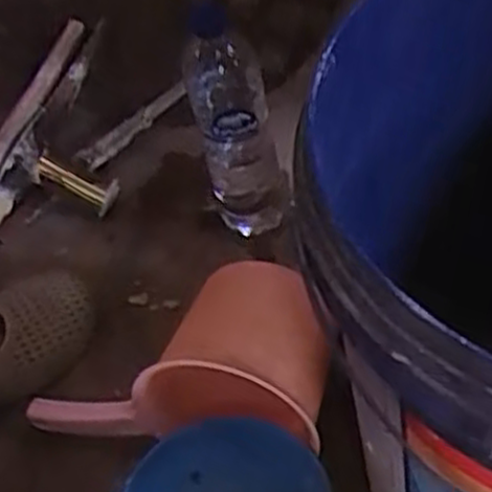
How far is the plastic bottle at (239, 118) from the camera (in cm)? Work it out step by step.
Edges: (200, 0), (263, 234)
Real size ≈ 21.9 cm
Apparent size = √((263 - 200)² + (234 - 0)²) = 242 px
Focal length ≈ 820 px
Distance from the camera = focal length × real size / apparent size = 820 × 21.9 / 242 = 74.2 cm
